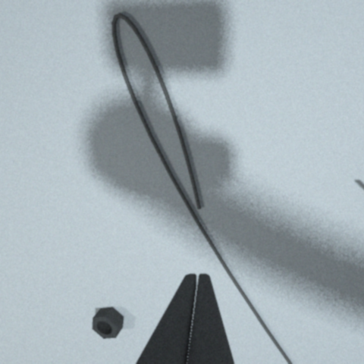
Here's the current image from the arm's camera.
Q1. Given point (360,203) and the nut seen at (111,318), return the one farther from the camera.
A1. nut seen at (111,318)

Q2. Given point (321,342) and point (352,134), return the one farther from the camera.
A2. point (321,342)

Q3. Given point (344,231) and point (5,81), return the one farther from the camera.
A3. point (5,81)

